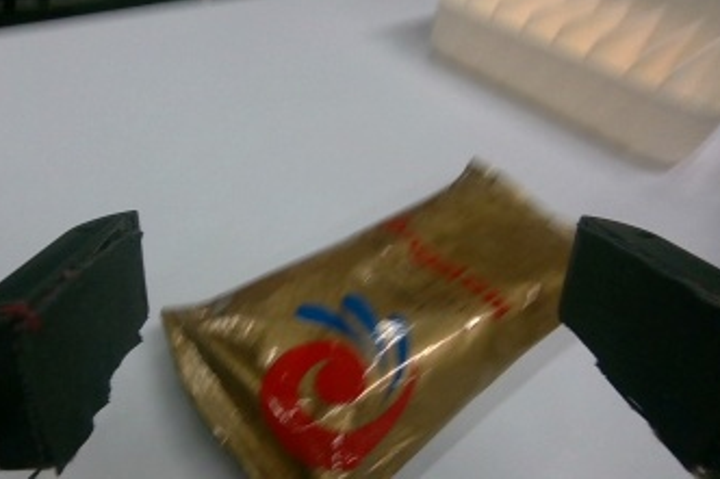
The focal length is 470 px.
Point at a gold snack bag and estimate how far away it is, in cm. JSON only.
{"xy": [337, 356], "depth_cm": 15.5}
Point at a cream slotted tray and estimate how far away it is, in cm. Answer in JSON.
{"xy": [621, 40], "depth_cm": 32.2}
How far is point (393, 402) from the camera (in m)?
0.149
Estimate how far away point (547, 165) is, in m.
0.306
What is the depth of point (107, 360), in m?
0.078
